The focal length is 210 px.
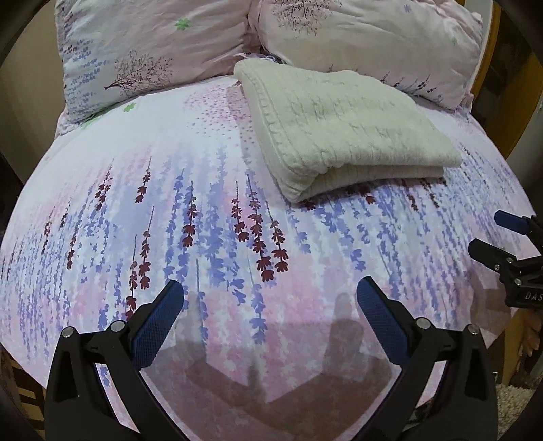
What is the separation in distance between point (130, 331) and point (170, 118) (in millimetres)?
259

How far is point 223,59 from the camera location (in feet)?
0.908

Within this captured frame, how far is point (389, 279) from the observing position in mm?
130

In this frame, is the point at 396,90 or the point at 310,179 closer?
the point at 310,179

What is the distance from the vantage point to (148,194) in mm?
164

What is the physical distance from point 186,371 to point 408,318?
0.408 feet

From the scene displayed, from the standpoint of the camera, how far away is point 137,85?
0.840 ft

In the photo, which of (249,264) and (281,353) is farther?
(249,264)

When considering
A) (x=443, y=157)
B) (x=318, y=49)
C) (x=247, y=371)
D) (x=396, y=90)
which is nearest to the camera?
(x=247, y=371)

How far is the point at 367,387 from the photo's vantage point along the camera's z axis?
91mm

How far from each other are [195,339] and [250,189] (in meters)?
0.120

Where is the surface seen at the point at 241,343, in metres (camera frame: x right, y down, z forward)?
(-0.017, 0.073, 0.110)

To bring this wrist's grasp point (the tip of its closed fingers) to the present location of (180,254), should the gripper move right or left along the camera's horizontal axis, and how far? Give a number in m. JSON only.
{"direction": "left", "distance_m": 0.063}

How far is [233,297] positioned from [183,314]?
3.5 cm

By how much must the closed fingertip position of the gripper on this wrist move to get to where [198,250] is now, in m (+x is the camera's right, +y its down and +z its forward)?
(-0.050, -0.014, 0.010)

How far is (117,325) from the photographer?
0.201ft

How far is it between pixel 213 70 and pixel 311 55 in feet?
0.560

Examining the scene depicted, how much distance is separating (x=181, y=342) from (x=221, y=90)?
1.086ft

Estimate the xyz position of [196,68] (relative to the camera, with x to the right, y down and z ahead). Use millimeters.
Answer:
(-125, -256, 268)

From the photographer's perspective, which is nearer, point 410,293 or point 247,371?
point 247,371

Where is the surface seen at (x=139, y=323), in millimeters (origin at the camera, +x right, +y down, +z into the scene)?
(-54, 43, 67)

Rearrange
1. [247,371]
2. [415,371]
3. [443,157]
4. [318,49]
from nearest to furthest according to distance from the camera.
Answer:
[415,371]
[247,371]
[443,157]
[318,49]

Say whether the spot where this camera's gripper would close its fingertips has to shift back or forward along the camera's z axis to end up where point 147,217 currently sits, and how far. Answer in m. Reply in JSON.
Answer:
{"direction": "forward", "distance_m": 0.021}

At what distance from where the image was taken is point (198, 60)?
257 mm

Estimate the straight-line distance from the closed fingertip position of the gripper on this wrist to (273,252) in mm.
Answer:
17

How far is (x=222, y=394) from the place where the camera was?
9.1cm

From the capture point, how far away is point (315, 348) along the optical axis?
0.108m
